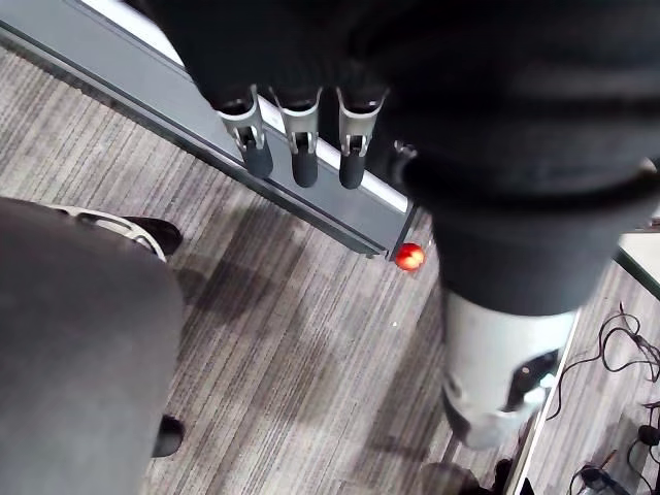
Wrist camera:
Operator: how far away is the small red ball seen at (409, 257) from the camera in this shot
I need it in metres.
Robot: 0.624 m.
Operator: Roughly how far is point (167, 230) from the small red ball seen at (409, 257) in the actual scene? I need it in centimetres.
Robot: 43.7 cm.
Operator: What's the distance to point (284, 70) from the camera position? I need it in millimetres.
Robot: 78 mm.
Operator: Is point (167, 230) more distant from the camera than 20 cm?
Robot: Yes.
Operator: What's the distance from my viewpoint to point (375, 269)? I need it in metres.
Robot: 0.652 m.
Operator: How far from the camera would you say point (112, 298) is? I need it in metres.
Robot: 0.127 m.
